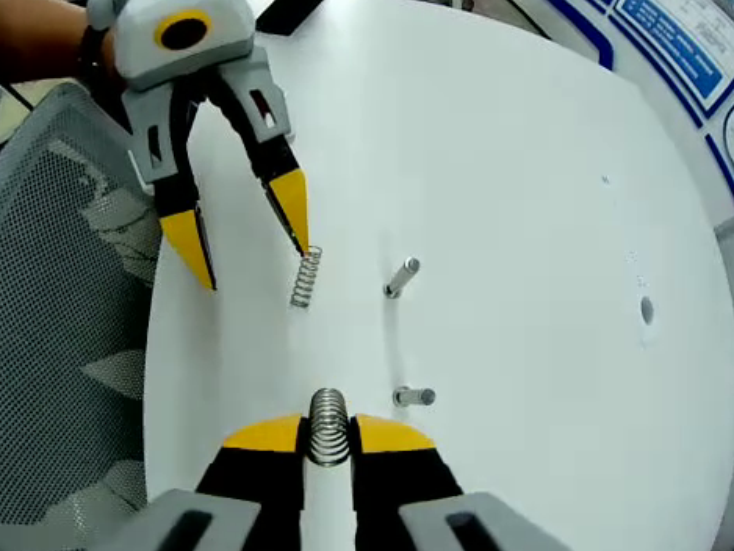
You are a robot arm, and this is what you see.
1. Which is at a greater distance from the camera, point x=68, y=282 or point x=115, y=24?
Point x=68, y=282 is deeper.
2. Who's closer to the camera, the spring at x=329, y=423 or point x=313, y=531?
The spring at x=329, y=423, I think.
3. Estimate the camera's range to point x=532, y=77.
47.9 cm.
